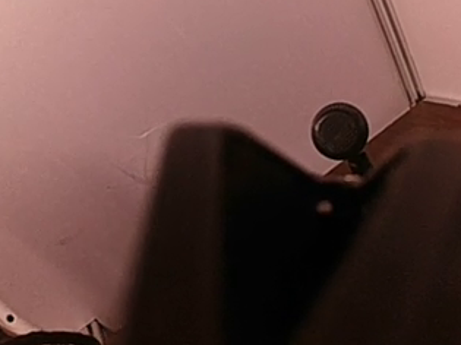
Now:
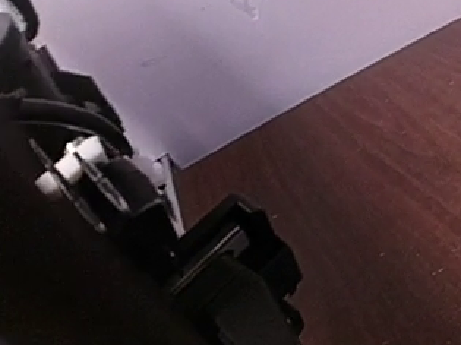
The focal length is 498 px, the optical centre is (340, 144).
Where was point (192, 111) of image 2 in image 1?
[112, 280]
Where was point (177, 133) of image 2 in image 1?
[101, 299]
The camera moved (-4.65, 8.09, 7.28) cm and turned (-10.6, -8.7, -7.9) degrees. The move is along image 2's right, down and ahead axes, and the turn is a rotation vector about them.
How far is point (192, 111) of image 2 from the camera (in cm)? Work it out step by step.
In image 1: (112, 280)
Lens distortion: too large to triangulate
Estimated depth ≈ 71.1 cm
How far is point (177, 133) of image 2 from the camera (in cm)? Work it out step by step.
In image 1: (101, 299)
Lens distortion: too large to triangulate
Estimated depth ≈ 71.5 cm
